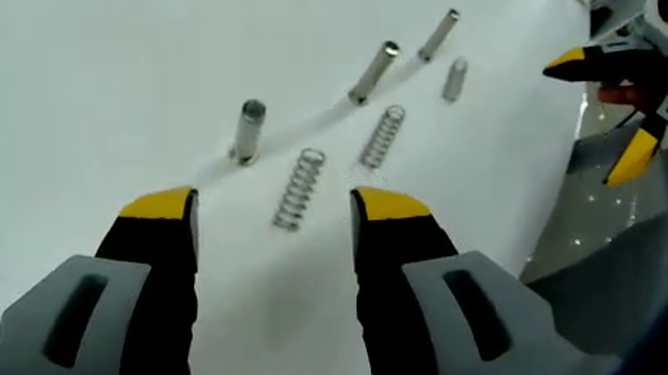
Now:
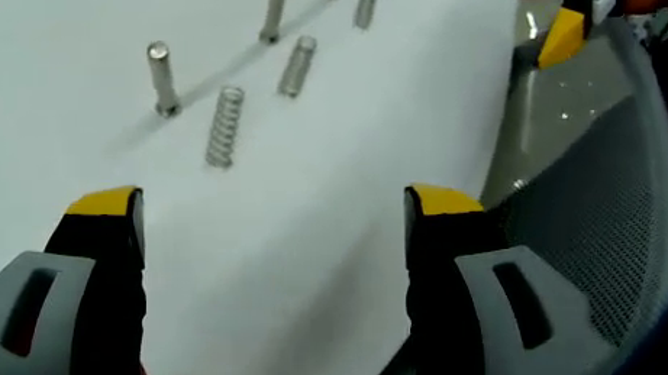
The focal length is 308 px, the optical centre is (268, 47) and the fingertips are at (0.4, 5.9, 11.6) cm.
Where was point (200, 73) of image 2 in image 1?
[281, 121]
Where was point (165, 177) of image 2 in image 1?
[230, 228]
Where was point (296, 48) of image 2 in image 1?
[384, 116]
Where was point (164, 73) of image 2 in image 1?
[253, 128]
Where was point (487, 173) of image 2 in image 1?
[527, 260]
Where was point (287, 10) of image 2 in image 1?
[384, 76]
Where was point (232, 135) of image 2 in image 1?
[305, 199]
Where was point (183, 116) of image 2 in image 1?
[256, 167]
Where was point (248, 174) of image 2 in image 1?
[313, 242]
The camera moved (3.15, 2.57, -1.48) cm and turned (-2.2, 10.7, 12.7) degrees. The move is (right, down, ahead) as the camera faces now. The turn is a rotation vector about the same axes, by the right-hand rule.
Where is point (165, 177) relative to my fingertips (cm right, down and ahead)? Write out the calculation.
Match in image 1: (230, 228)
Lens distortion: too large to triangulate
Depth by eye ≈ 16.4 cm
Right of the camera ≈ -6.1 cm
Down from the camera ≈ 7.7 cm
Offset = (right, down, depth) − fingertips = (-6.1, 7.7, 16.4) − (0.4, 5.9, 11.6) = (-6.5, 1.8, 4.8) cm
Between the fingers? no
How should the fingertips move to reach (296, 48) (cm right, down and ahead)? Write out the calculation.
Match in image 1: (384, 116)
Lens distortion: too large to triangulate
Depth by eye ≈ 23.8 cm
Right of the camera = (x − centre x) × depth / focal length = (296 − 268) × 23.8 / 308 = 2.2 cm
Down from the camera = (y − centre y) × depth / focal length = (48 − 47) × 23.8 / 308 = 0.1 cm
Offset = (right, down, depth) − fingertips = (2.2, 0.1, 23.8) − (0.4, 5.9, 11.6) = (1.8, -5.8, 12.2) cm
Between the fingers? no
